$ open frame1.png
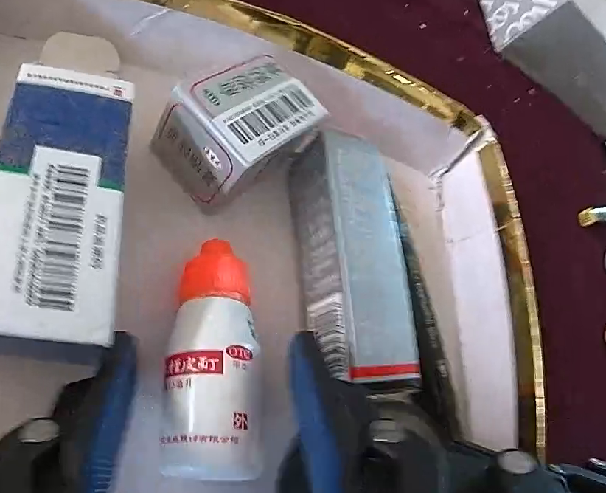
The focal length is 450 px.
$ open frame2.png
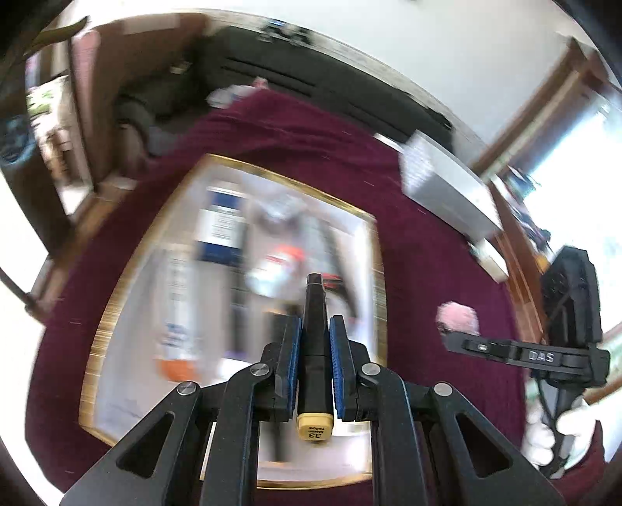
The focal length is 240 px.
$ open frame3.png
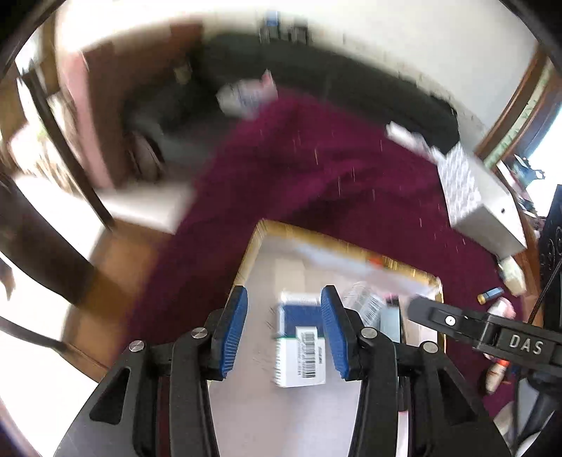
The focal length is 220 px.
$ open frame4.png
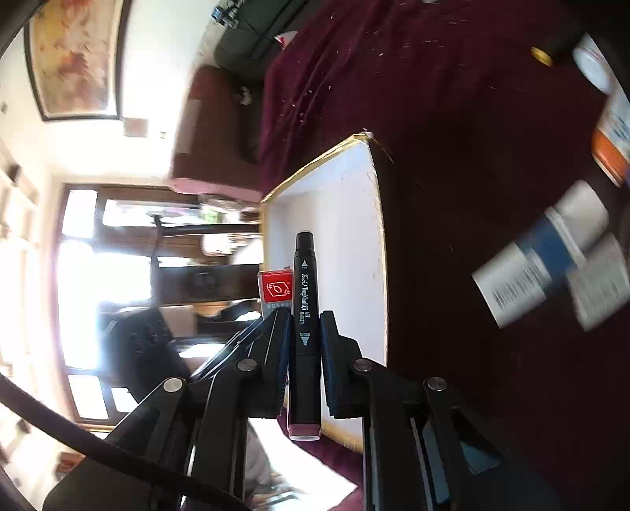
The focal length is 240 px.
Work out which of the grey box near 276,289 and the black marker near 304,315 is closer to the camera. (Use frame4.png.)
the black marker

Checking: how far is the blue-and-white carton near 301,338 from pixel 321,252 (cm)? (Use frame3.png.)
7.9 centimeters

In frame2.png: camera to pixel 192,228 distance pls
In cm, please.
22.8 centimeters

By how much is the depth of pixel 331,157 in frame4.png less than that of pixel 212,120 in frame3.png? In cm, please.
62.8 centimeters

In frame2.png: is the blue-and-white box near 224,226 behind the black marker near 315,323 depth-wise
yep

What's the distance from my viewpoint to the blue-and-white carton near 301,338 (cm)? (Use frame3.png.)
14.1 centimeters

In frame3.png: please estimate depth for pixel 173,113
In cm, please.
74.3 centimeters

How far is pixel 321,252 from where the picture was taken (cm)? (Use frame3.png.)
19.0 centimeters

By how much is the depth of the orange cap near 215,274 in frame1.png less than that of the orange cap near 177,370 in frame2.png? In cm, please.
2.9 centimeters

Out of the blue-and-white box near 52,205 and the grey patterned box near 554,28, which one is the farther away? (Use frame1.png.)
the grey patterned box

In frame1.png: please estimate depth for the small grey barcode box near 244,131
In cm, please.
12.5 centimeters

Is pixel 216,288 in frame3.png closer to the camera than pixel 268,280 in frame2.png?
yep

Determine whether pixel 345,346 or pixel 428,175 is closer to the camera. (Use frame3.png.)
pixel 345,346

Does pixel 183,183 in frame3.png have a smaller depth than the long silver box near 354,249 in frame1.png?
nope

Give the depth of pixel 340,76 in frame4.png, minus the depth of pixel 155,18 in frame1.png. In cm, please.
12.1 centimeters

